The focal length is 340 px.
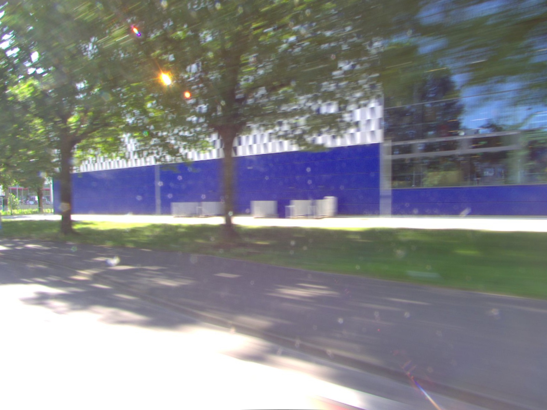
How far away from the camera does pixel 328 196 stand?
24.4 m

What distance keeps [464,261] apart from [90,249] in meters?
12.1

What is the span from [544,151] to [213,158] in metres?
27.0

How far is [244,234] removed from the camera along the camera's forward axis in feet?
49.7

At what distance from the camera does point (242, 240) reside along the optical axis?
1318 cm

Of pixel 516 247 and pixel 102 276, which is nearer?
pixel 102 276

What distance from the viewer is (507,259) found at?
794 cm

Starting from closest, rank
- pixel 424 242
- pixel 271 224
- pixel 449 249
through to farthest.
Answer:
pixel 449 249 < pixel 424 242 < pixel 271 224

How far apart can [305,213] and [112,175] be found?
24.1 m

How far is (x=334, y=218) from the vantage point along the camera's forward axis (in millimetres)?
22171

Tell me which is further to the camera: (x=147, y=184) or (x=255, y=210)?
(x=147, y=184)

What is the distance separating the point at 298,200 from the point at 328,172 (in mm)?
3074

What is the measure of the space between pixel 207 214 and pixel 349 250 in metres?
21.7

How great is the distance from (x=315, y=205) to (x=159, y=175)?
665 inches

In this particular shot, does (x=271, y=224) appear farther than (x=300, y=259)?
Yes

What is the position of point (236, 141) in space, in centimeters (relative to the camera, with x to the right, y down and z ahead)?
(-125, -206, 1145)

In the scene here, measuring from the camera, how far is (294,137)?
42.5 feet

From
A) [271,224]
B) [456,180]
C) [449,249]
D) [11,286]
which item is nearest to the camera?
[11,286]

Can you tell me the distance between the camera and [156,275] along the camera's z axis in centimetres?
740

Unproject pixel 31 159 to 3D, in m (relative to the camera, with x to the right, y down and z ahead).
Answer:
(-12.55, -2.27, 17.81)

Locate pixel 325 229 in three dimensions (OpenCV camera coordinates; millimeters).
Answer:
(2356, 1060, 14972)

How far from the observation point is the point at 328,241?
1244 centimetres

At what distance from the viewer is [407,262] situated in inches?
285
